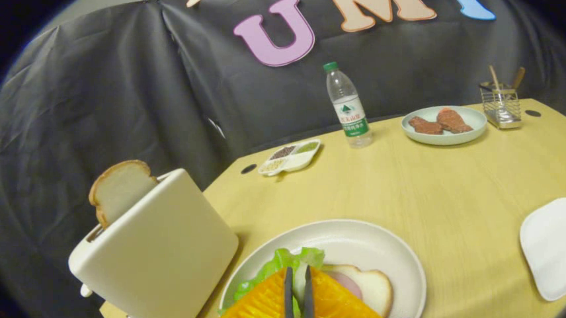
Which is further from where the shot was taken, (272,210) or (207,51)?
(207,51)

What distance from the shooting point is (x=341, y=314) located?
0.242 ft

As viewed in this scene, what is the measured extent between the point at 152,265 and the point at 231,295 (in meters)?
0.099

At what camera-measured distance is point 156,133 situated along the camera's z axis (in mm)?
778

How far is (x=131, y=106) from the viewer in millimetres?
700

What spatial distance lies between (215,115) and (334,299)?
998mm

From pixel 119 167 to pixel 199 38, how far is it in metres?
0.959

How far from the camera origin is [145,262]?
0.580 ft

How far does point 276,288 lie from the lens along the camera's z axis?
10.3cm

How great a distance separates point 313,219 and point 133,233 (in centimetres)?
25.8

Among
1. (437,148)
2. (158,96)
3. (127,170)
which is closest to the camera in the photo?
(127,170)

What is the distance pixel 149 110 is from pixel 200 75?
0.299 m

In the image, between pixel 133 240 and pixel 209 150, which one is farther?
pixel 209 150

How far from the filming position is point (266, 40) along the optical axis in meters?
0.779

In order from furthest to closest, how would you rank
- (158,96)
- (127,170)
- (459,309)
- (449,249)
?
(158,96)
(127,170)
(449,249)
(459,309)

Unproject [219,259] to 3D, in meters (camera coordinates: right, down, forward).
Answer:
(-0.095, 0.159, 0.268)

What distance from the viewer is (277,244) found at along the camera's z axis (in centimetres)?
26.1

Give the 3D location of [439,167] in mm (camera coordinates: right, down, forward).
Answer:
(269, 8, 307)

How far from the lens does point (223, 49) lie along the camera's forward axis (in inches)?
33.59

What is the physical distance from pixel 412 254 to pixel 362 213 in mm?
139

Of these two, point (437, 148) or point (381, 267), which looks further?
point (437, 148)

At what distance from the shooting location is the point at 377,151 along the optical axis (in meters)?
0.463

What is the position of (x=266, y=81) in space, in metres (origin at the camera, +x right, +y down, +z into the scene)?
(-0.076, -0.378, 0.868)
